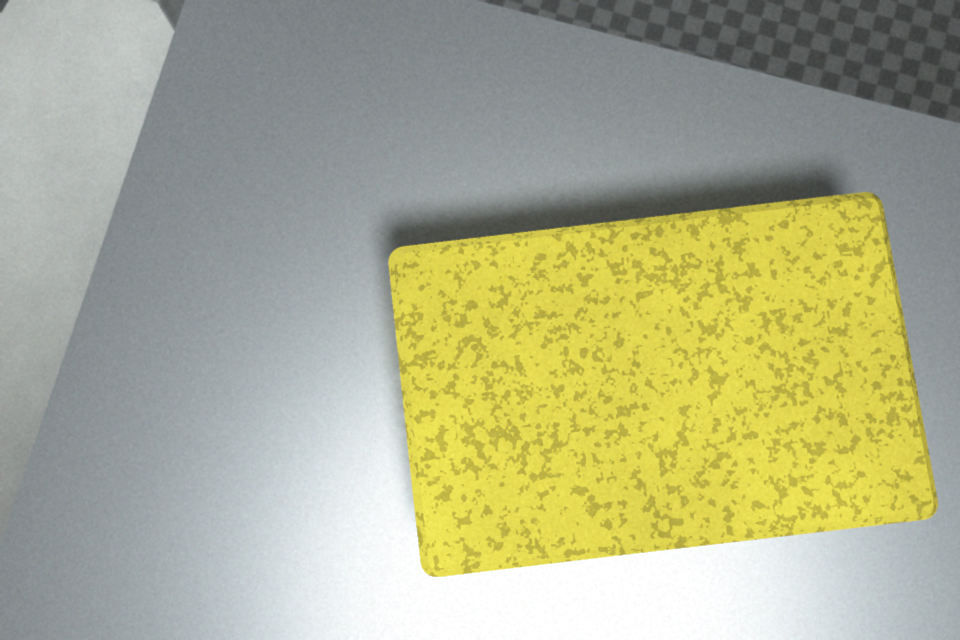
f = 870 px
Depth-wise, which is further back, the spot at (852, 106) or the sponge located at (657, 385)?
=> The spot at (852, 106).
How far does the camera sit from the spot at (397, 422)?
=> 21.8cm.
Let me know the depth of the spot at (536, 10).
=> 149.1cm.
